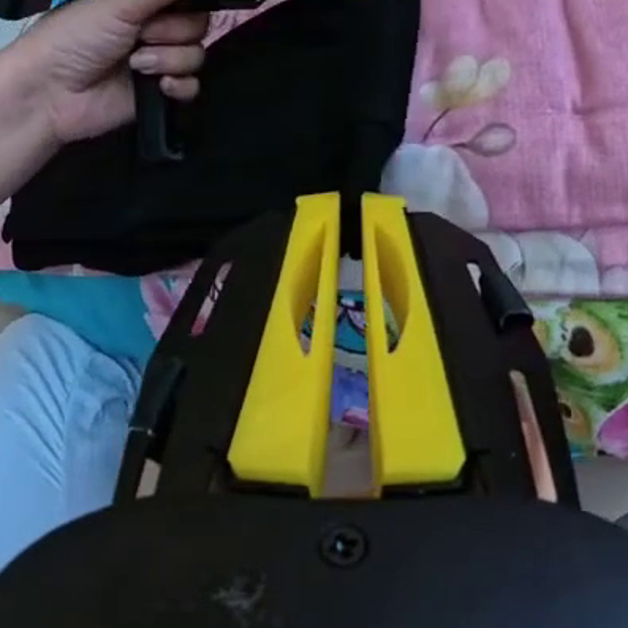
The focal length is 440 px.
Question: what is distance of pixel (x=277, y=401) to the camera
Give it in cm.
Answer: Pixel (x=277, y=401) has a depth from the camera of 7.4cm.

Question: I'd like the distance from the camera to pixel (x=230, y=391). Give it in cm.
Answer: The range from the camera to pixel (x=230, y=391) is 7.6cm.

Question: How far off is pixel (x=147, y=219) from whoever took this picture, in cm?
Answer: The distance from the camera to pixel (x=147, y=219) is 30.9cm.

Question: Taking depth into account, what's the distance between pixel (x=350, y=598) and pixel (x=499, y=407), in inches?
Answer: The distance from pixel (x=350, y=598) to pixel (x=499, y=407) is 1.5in.

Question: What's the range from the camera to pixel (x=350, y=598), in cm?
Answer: The estimated depth of pixel (x=350, y=598) from the camera is 4.8cm.

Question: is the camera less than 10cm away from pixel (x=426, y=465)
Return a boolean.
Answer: True

